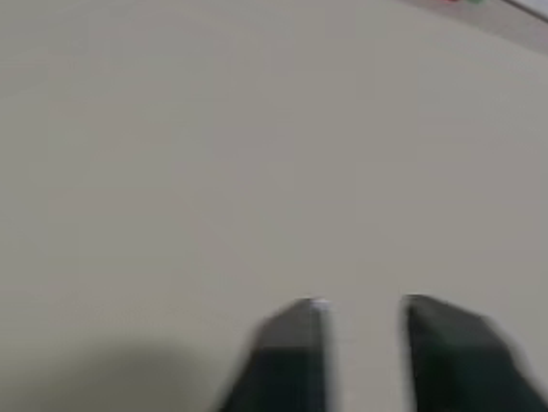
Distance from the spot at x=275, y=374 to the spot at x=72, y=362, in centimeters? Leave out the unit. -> 4
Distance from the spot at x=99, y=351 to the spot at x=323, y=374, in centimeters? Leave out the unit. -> 5
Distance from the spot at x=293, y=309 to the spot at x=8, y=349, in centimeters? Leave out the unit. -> 4
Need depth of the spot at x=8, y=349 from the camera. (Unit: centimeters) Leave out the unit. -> 11
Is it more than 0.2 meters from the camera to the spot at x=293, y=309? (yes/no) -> No
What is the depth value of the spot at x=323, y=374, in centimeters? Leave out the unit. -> 8
